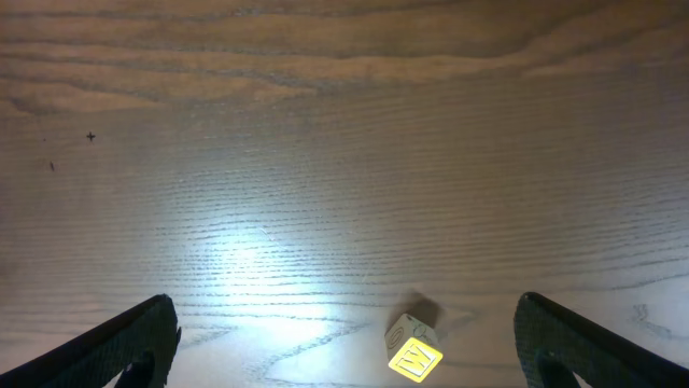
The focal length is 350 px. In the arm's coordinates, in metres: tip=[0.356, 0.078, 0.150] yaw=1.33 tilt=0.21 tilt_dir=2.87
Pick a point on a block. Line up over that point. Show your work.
Block: at (415, 356)
Going straight down, the gripper lands at: (341, 193)
Gap right in the picture ≈ 0.054 m
Gap up in the picture ≈ -0.114 m
Picture right, in the arm's axes = (cos(yaw), sin(yaw)) = (cos(1.33), sin(1.33)) = (0.238, 0.971)
Picture up, in the arm's axes = (-sin(yaw), cos(yaw)) = (-0.971, 0.238)
Move = gap right × picture right + gap up × picture up = 0.054 × (0.238, 0.971) + (-0.114) × (-0.971, 0.238) = (0.124, 0.025) m
New position = tip + move = (0.356, 0.078) + (0.124, 0.025) = (0.480, 0.103) m
Length of the move = √(0.124² + 0.025²) = 0.126 m
Lined up already (within 0.02 m)? 0.126 ≥ 0.02, so no
